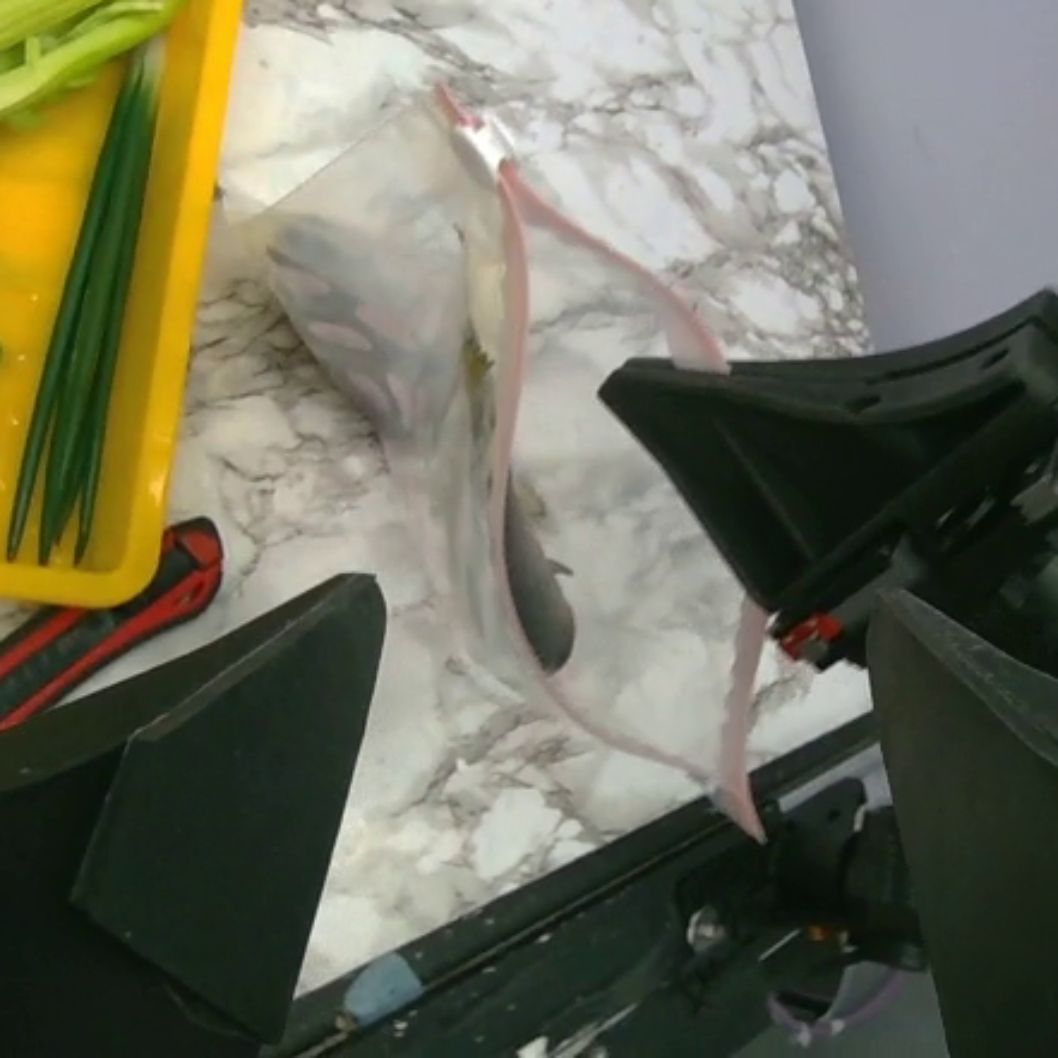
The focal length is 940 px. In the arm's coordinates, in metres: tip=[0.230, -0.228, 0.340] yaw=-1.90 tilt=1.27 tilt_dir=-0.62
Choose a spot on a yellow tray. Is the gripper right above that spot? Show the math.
Yellow tray: pixel (8, 183)
Spot straight below the gripper: (94, 702)
Error right in the picture ~ -0.066 m
Error up in the picture ~ 0.211 m
Picture right, in the arm's axes = (cos(yaw), sin(yaw)) = (cos(-1.90), sin(-1.90)) = (-0.323, -0.946)
Picture up, in the arm's axes = (-sin(yaw), cos(yaw)) = (0.946, -0.323)
Move = error right * picture right + error up * picture up = -0.066 * (-0.323, -0.946) + 0.211 * (0.946, -0.323) = (0.221, -0.006) m
Goal = tip + move = (0.230, -0.228) + (0.221, -0.006) = (0.451, -0.234) m
Distance to move = sqrt(0.221**2 + (-0.006)**2) = 0.221 m
Lined up (within 0.02 m)? 0.221 >= 0.02, so no
